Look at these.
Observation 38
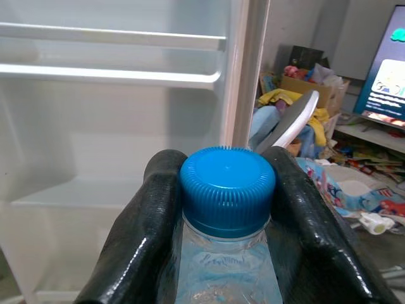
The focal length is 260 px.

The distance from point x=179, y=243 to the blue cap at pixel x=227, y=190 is 1.9 centimetres.
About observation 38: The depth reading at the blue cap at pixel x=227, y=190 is 7.0 centimetres.
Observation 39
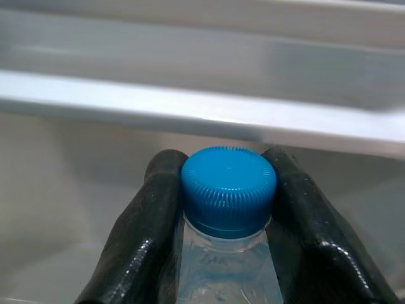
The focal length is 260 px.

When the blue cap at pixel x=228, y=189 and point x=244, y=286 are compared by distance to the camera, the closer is the blue cap at pixel x=228, y=189.
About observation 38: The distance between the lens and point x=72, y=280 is 56.2 centimetres.
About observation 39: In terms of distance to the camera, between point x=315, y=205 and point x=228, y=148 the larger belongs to point x=228, y=148.
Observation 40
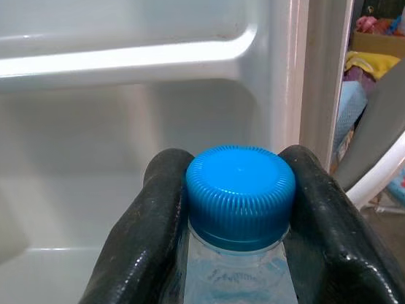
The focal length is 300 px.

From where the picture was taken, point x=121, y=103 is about 21.6 centimetres away.
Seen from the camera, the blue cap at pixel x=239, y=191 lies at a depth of 7.3 centimetres.
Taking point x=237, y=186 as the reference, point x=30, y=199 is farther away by 20.2 centimetres.
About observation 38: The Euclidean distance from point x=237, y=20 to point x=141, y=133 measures 22.5 centimetres.
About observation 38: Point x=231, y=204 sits 6.9 centimetres from the camera.
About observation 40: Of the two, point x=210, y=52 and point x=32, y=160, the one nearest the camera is point x=210, y=52.
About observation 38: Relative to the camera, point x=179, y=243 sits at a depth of 6.9 centimetres.
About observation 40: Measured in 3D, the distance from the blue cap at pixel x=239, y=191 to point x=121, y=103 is 16.5 centimetres.
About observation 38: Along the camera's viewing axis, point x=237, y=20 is 26.9 centimetres out.
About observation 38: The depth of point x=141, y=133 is 41.4 centimetres.
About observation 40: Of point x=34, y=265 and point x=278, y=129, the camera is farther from point x=34, y=265.
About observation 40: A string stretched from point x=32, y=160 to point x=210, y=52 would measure 19.4 centimetres.
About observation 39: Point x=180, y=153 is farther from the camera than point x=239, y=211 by 2.1 centimetres.
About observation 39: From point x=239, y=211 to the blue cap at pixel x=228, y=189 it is 0.7 centimetres.
